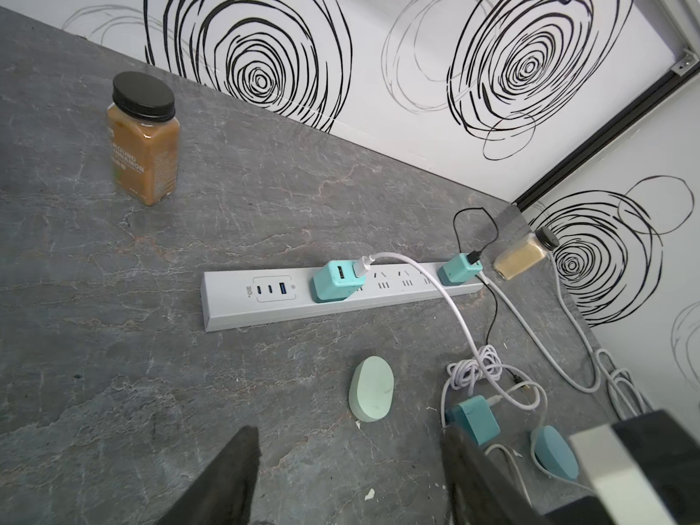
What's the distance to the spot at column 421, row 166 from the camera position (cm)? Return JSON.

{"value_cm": 70.8}

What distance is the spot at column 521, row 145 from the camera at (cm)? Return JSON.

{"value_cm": 71.2}

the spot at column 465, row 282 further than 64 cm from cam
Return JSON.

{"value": false}

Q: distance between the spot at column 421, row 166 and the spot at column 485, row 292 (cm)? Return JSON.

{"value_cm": 33.0}

